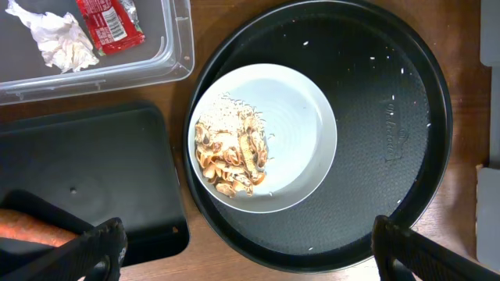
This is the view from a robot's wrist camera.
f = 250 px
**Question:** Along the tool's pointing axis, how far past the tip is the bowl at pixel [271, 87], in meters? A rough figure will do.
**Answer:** 0.25 meters along the approach axis.

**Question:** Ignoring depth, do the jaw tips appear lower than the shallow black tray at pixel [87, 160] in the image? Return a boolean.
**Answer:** True.

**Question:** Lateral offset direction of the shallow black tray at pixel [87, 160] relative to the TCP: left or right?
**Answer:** It's left for the shallow black tray at pixel [87, 160].

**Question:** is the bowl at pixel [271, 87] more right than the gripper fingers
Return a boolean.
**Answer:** true

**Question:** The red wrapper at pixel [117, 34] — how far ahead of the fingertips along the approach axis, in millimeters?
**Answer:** 237 millimeters in the pointing direction.

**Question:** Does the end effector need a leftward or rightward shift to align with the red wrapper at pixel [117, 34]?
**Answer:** Easy: left.

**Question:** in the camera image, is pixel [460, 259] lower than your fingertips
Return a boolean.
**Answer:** True.

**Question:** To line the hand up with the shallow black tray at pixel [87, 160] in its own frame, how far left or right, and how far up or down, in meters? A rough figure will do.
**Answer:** To center the shallow black tray at pixel [87, 160] on the tool axis, the gripper moves 0.20 meters left and 0.08 meters down.

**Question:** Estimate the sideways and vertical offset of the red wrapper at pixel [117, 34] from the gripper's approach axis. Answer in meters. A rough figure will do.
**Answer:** To center the red wrapper at pixel [117, 34] on the tool axis, the gripper moves 0.15 meters left and 0.06 meters up.

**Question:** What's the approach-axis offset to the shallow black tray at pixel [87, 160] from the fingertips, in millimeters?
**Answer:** Roughly 194 millimeters.

